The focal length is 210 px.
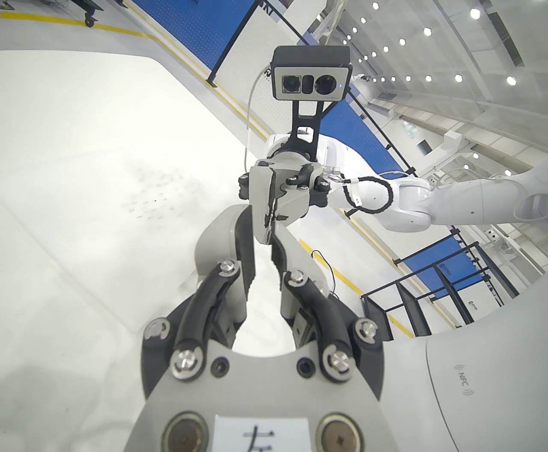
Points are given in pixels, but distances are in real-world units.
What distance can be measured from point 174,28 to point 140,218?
3.25 m

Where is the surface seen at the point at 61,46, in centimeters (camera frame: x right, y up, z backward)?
(-138.6, 120.9, -119.4)

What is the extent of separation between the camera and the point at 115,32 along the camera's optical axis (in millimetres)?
1719

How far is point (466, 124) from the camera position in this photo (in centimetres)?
470.5

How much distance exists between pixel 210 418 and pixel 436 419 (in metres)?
0.37

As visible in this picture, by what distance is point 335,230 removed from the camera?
2917 mm

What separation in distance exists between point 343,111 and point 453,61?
13.977 feet

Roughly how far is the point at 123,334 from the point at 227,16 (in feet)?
10.48

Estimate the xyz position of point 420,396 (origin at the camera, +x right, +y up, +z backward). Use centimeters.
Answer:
(21.7, -24.2, -26.6)

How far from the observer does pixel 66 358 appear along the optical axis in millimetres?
148

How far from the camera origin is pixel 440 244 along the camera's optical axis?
3.58 metres

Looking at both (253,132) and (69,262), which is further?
(253,132)

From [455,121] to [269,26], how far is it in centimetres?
557.5

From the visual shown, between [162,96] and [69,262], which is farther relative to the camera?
[162,96]

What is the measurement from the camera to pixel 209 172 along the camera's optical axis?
1.336 feet

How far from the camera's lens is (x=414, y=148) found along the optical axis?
5574 millimetres

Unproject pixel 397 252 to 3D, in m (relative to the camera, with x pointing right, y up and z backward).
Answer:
(2.613, -0.534, -4.019)

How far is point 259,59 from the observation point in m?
2.40

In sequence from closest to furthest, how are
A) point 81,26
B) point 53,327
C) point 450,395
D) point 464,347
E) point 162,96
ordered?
1. point 53,327
2. point 450,395
3. point 464,347
4. point 162,96
5. point 81,26

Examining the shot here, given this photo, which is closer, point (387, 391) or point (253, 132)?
point (387, 391)

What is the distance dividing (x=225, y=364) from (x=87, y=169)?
29.4 cm

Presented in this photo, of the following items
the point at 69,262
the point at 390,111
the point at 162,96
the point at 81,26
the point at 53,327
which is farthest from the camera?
the point at 390,111

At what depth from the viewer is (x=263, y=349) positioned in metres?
0.28
